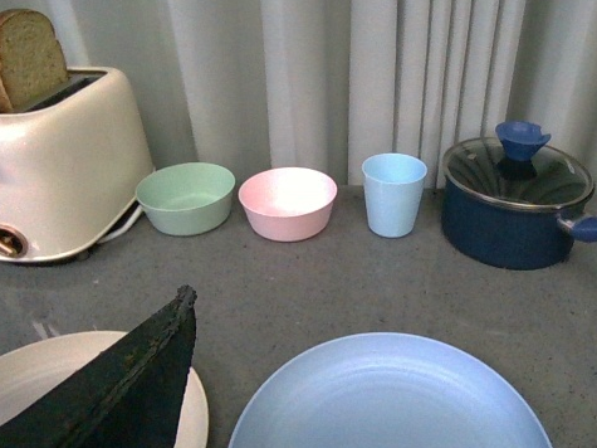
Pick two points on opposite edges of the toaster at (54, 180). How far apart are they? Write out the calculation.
True span ≈ 15.6 cm
Opposite edges: (31, 107), (78, 253)
Span in pixels = √((78 − 31)² + (253 − 107)²) = 153 px
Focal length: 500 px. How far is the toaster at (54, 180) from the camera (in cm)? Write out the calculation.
Depth = focal length × true span / span in pixels = 500 × 15.6 / 153 = 51.0 cm
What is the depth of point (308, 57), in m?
0.602
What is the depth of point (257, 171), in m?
0.721
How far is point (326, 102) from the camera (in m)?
0.651
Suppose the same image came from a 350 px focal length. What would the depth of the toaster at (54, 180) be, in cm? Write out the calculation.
Depth = focal length × true span / span in pixels = 350 × 15.6 / 153 = 35.7 cm
